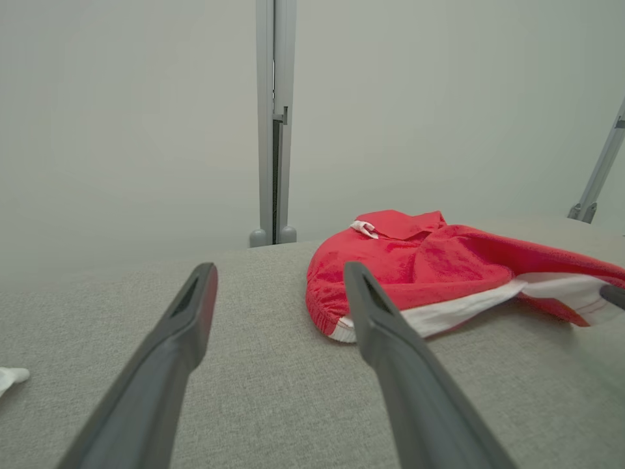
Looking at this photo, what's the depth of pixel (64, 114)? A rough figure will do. 50 cm
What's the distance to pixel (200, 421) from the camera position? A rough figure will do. 18 cm
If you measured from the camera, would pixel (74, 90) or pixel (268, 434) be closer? pixel (268, 434)
